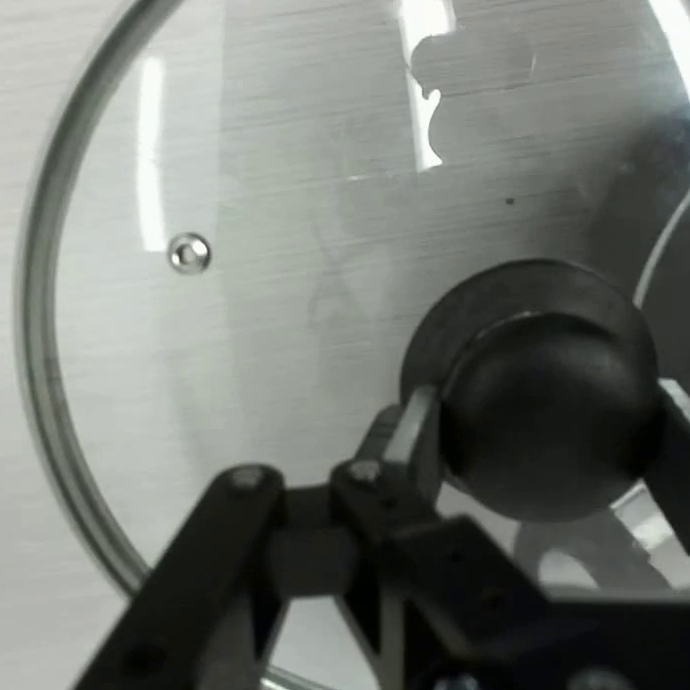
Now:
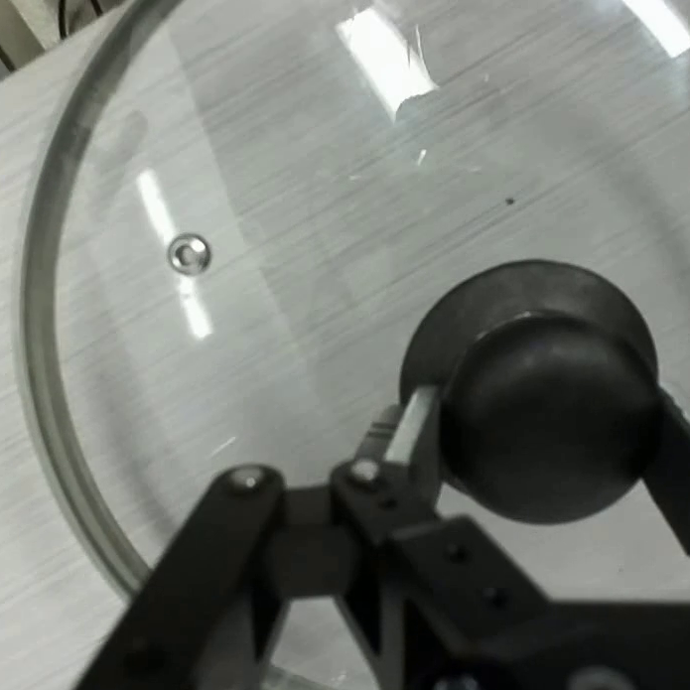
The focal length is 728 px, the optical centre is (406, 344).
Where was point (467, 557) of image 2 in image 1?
on the gripper
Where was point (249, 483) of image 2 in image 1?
on the gripper
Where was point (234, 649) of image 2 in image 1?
on the gripper
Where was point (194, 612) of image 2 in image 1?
on the gripper
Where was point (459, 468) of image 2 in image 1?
on the gripper
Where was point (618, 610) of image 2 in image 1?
on the gripper
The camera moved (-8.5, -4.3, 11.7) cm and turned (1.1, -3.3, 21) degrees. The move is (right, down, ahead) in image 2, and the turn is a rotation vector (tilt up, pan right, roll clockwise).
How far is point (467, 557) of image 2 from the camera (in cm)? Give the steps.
In image 1: it moves with the camera, so can't triangulate
Depth ≈ 9.4 cm
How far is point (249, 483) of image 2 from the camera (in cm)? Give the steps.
In image 1: it moves with the camera, so can't triangulate
Depth ≈ 11.8 cm
